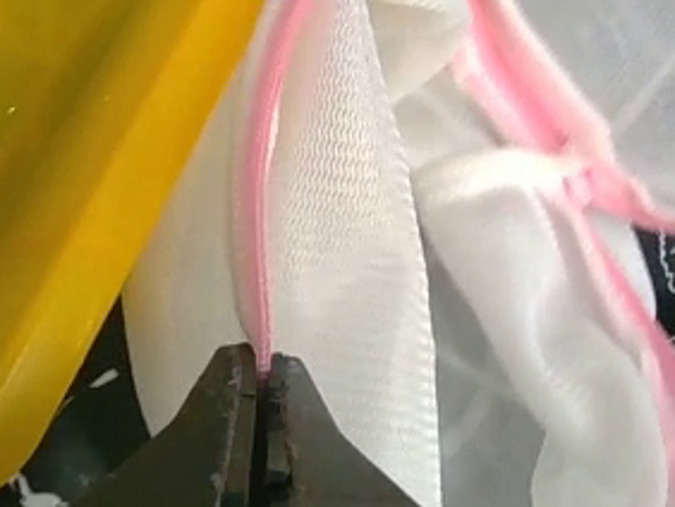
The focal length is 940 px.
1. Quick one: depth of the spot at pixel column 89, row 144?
I'd estimate 0.170 m.
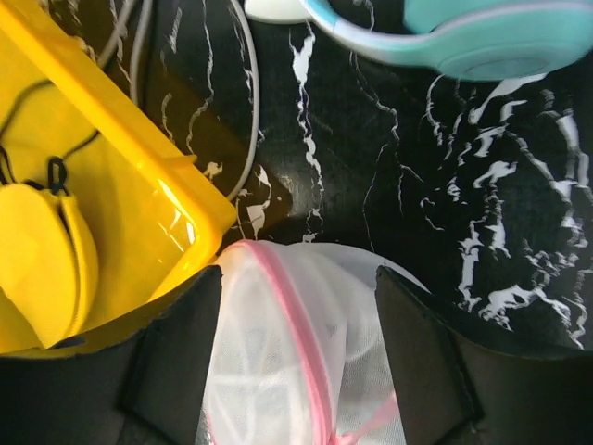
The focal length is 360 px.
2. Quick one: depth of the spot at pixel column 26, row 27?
I'd estimate 0.213 m.
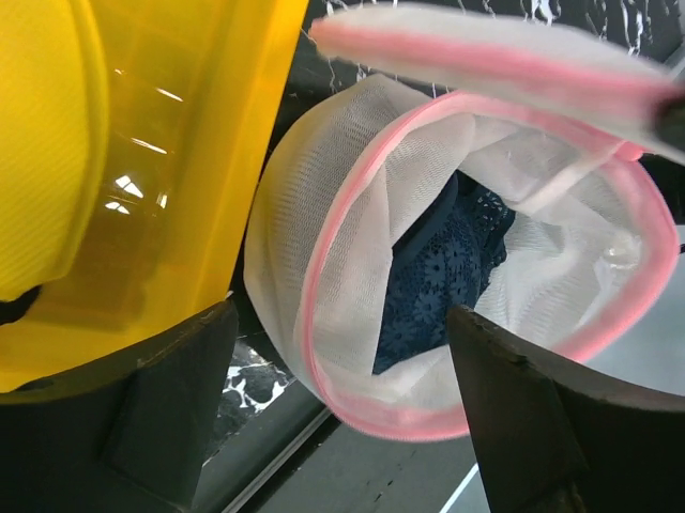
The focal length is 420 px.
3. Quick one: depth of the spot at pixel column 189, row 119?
I'd estimate 0.194 m.
